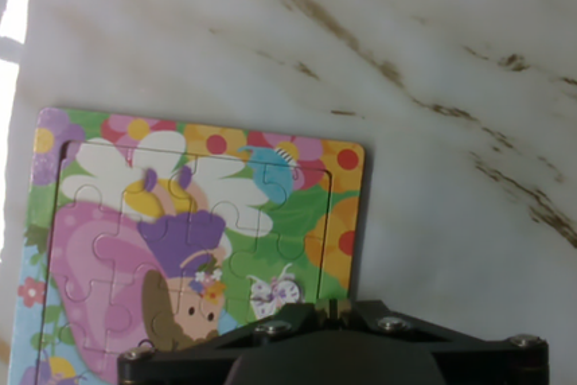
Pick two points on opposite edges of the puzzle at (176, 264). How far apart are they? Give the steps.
Actual size ≈ 14.7 cm
Edge pixels: (25, 247), (347, 285)
Size in the image = √((347 − 25)² + (285 − 247)²) = 324 px
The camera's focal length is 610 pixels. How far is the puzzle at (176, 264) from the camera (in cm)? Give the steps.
Distance from the camera = focal length × actual size ÷ size in the image = 610 × 14.7 ÷ 324 = 27.7 cm
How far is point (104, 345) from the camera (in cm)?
27.2
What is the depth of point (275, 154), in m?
0.265
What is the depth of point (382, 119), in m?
0.266
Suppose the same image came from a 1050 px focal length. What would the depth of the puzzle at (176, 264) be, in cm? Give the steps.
Distance from the camera = focal length × actual size ÷ size in the image = 1050 × 14.7 ÷ 324 = 47.6 cm
